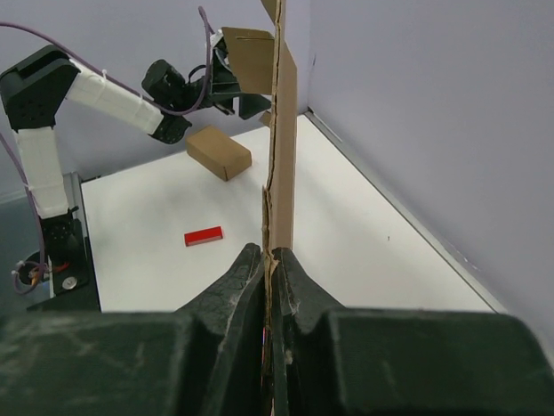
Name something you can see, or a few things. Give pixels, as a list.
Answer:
- sheet [282, 127]

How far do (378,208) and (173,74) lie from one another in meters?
0.559

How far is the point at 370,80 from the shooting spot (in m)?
0.850

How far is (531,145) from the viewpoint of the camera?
55.7 cm

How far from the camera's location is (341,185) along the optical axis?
926mm

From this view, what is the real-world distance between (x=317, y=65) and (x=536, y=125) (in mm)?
648

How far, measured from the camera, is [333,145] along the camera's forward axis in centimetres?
103.9

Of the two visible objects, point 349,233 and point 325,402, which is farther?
point 349,233

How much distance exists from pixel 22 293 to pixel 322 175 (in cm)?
74.7

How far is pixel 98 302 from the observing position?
28.09 inches

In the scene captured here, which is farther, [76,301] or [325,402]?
[76,301]

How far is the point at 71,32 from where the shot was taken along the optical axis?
29.09 inches

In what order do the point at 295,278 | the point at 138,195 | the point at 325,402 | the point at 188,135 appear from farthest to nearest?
the point at 188,135 > the point at 138,195 > the point at 295,278 > the point at 325,402

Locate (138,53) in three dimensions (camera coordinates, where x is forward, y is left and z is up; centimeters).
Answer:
(83.1, 33.5, 37.1)

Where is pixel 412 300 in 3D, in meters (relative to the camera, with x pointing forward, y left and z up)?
(0.707, -0.274, -0.187)

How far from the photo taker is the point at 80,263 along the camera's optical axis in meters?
0.764

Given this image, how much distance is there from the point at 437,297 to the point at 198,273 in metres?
0.499

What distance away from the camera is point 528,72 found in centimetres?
52.0
